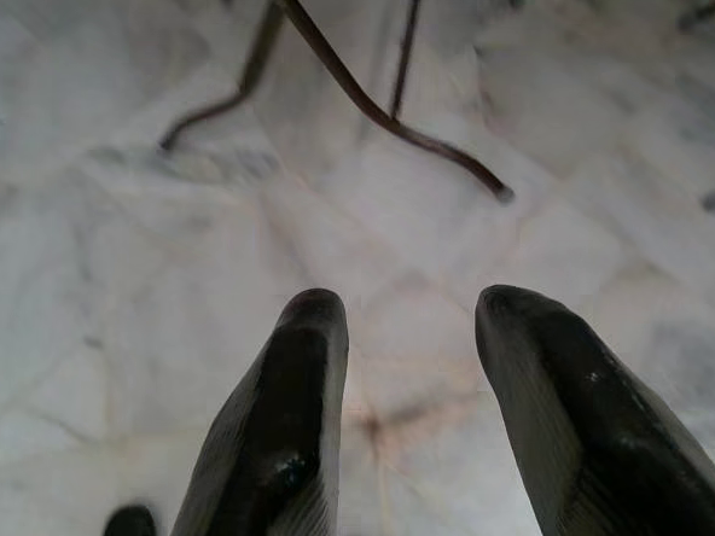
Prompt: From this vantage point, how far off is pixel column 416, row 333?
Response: The depth is 76.2 cm.

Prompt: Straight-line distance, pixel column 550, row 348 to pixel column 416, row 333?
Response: The distance is about 70.2 cm.

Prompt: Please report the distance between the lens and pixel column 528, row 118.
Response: That's 90.8 cm.

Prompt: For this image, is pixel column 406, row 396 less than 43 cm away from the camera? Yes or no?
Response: No

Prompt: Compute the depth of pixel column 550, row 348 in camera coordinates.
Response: I'd say 6.9 cm.

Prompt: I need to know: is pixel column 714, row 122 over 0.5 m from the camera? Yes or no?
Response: Yes

